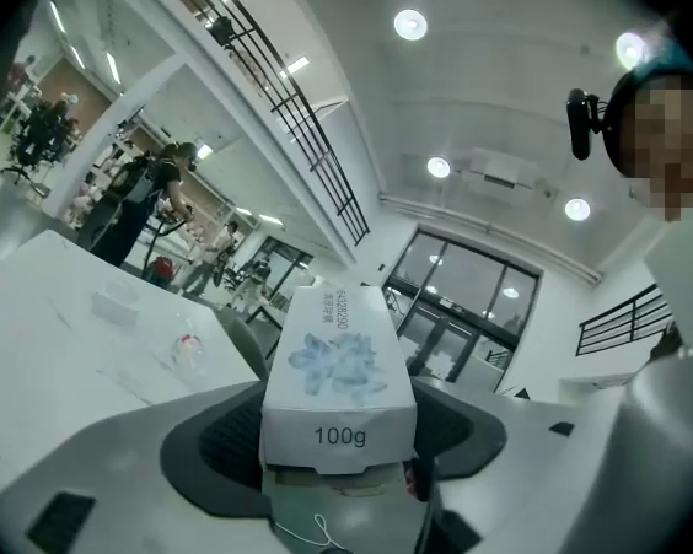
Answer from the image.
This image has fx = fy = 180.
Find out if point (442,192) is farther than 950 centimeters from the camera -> No
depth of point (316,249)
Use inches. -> Its depth is about 226.6 inches.
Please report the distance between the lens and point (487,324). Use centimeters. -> 359.5 centimeters or so.
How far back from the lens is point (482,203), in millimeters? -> Estimated at 4018 millimeters.
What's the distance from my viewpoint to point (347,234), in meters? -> I'd estimate 4.737 meters.
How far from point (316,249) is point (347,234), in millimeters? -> Looks like 1418 millimeters.
